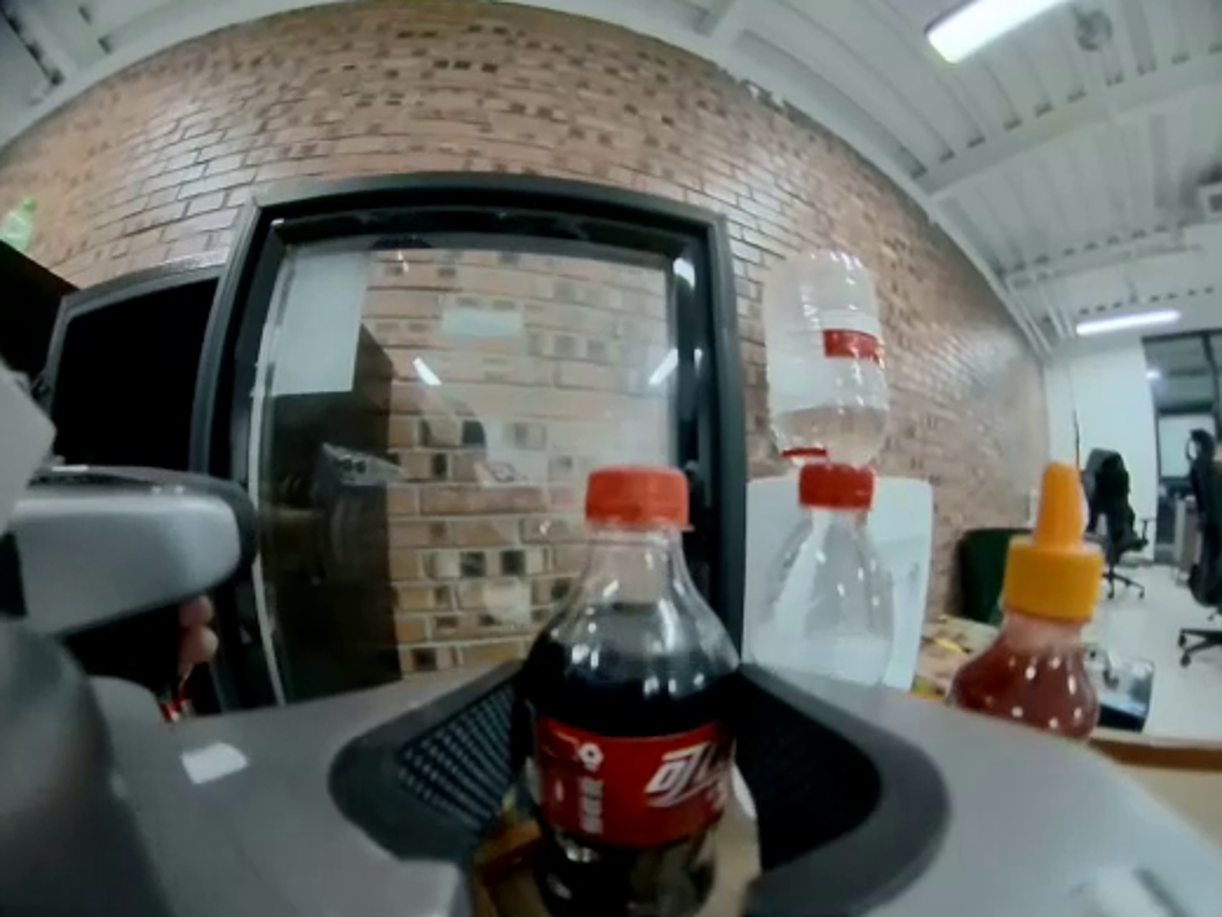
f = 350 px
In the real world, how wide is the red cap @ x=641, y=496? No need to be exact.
Something like 15 millimetres.
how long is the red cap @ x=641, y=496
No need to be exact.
I make the red cap @ x=641, y=496 about 26 millimetres.
